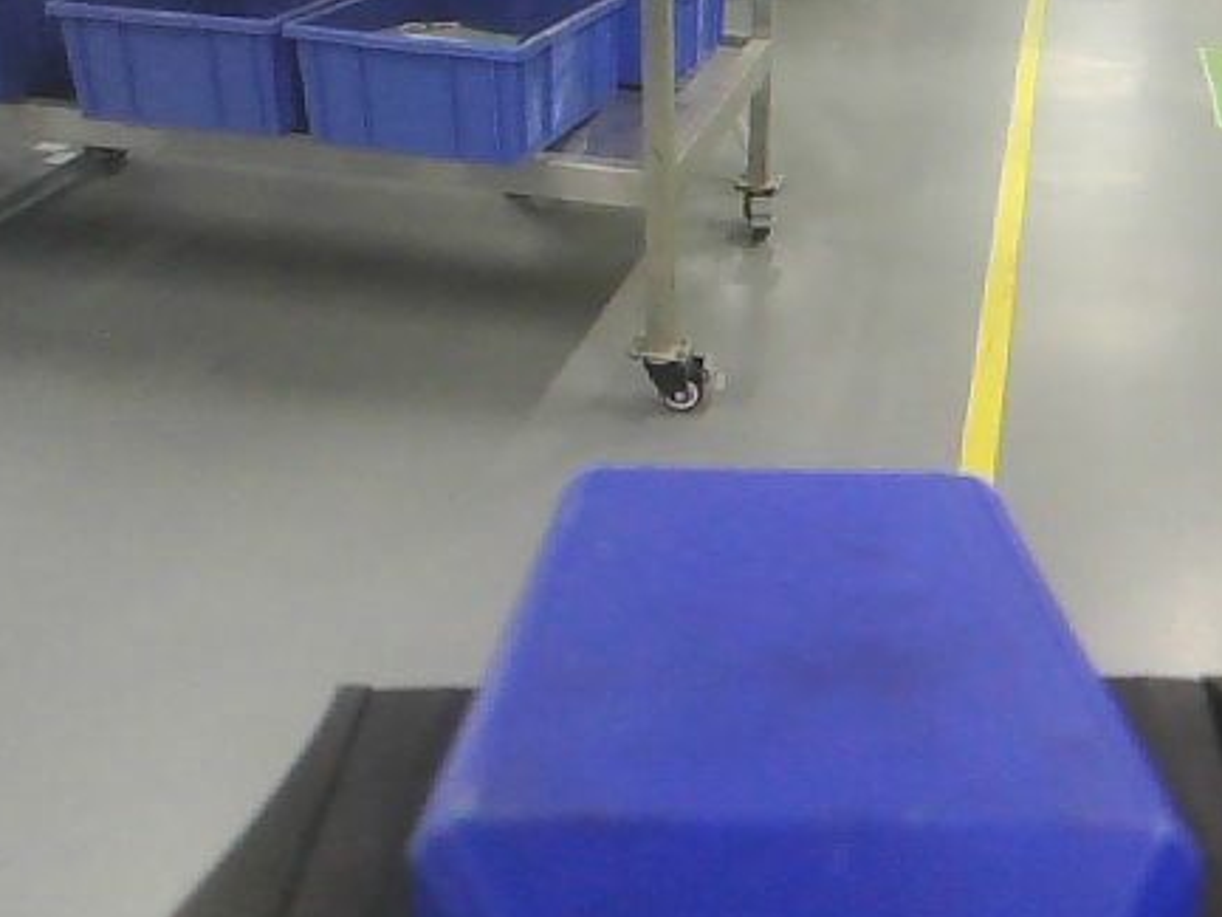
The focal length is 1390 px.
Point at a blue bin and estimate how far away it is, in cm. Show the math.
Location: (802, 830)
Edge pixels: (433, 795), (1164, 795)
Apparent size = 1164 - 433 = 731 px
True size ≈ 3.9 cm
Distance from the camera = focal length · true size / apparent size = 1390 · 3.9 / 731 = 7.4 cm
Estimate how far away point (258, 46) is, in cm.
190.2
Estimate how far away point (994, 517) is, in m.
0.11
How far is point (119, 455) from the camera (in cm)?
195.5
